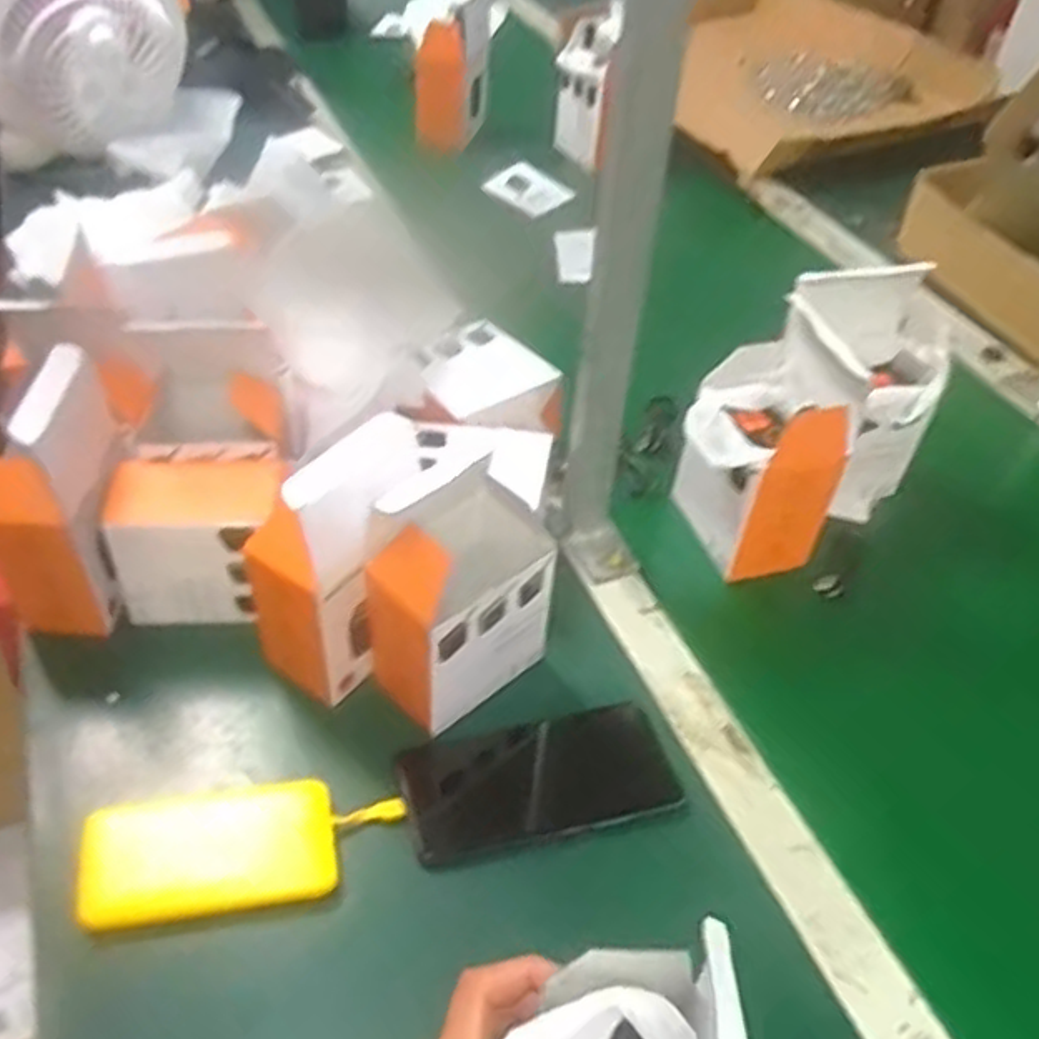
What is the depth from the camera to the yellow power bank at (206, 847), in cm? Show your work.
Edges: (76, 874), (337, 837)
Physical size across the line of sight ~ 15.1 cm
Size in pixels = sqrt((337 - 76)**2 + (874 - 837)**2) = 264 px
Focal length ~ 950 px
Distance = focal length * physical size / size in pixels = 950 * 15.1 / 264 = 54.3 cm
